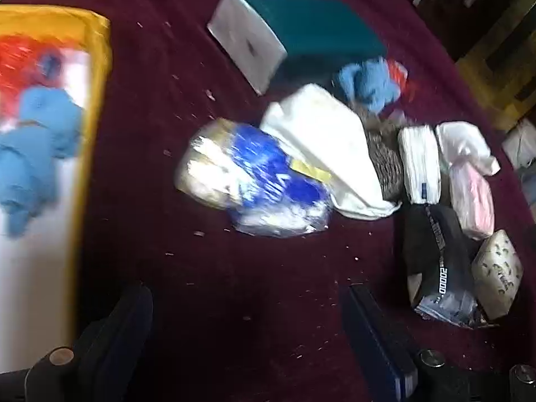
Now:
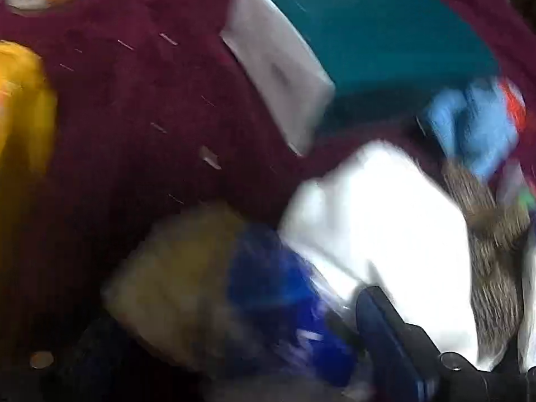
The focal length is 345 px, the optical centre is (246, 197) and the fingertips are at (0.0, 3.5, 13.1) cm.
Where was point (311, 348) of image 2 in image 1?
[285, 183]
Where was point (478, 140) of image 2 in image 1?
[369, 89]
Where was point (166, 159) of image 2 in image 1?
[184, 95]
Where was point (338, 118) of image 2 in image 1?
[285, 76]
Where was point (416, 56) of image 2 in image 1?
[330, 41]
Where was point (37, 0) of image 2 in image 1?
out of view
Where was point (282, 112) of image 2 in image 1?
[250, 72]
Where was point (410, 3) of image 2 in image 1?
[326, 7]
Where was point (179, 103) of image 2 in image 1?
[184, 64]
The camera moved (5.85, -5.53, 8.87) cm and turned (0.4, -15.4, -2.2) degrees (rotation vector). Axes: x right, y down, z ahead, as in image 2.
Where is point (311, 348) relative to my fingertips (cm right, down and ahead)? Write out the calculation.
Match in image 1: (285, 183)
Lens distortion: too large to triangulate
Depth by eye ≈ 8.9 cm
Right of the camera ≈ 1.8 cm
Down from the camera ≈ 4.2 cm
Offset = (right, down, depth) - fingertips = (1.8, 4.2, 8.9) - (0.0, 3.5, 13.1) = (1.8, 0.7, -4.2) cm
Between the fingers? maybe
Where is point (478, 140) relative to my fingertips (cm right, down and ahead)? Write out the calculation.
Match in image 1: (369, 89)
Lens distortion: too large to triangulate
Depth by eye ≈ 14.2 cm
Right of the camera ≈ 11.6 cm
Down from the camera ≈ -2.9 cm
Offset = (right, down, depth) - fingertips = (11.6, -2.9, 14.2) - (0.0, 3.5, 13.1) = (11.6, -6.4, 1.1) cm
Between the fingers? no
